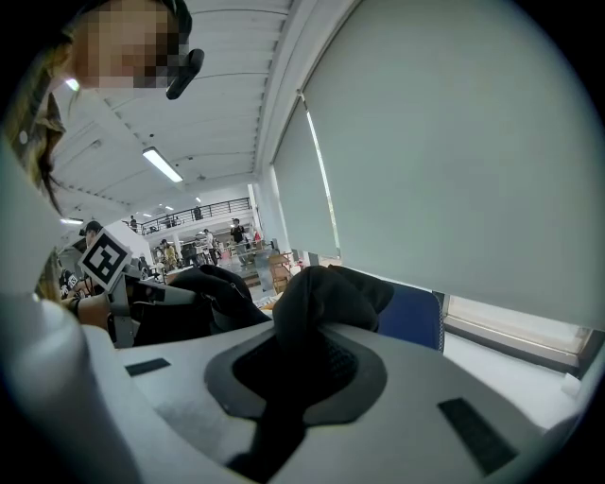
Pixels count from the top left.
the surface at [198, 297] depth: 0.2 m.
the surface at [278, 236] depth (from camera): 3.0 m.
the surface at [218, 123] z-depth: 1.6 m.
